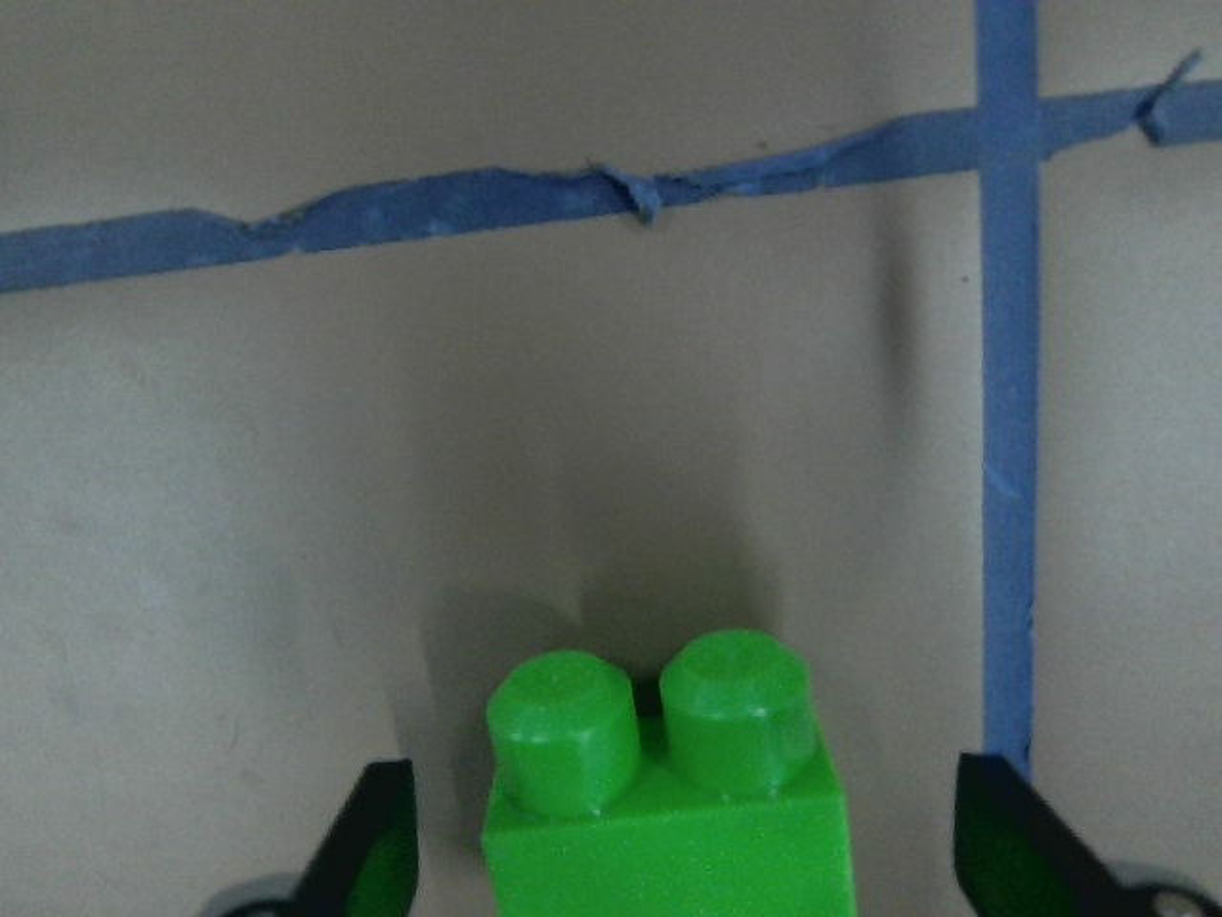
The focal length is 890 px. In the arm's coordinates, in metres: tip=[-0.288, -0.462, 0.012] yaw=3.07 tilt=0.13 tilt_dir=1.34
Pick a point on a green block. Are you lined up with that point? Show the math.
Green block: at (707, 810)
Going straight down, the gripper lands at: (680, 778)
Gap right in the image ≈ 0.005 m
Gap up in the image ≈ 0.001 m
Image right, in the arm's axes = (cos(yaw), sin(yaw)) = (cos(3.07), sin(3.07)) = (-0.997, 0.072)
Image up, in the arm's axes = (-sin(yaw), cos(yaw)) = (-0.072, -0.997)
Move = gap right × image right + gap up × image up = 0.005 × (-0.997, 0.072) + 0.001 × (-0.072, -0.997) = (-0.005, -0.001) m
Goal = tip + move = (-0.288, -0.462) + (-0.005, -0.001) = (-0.293, -0.463) m
Distance to move = √((-0.005)² + (-0.001)²) = 0.005 m
Lined up (within 0.02 m)? 0.005 < 0.02, so yes
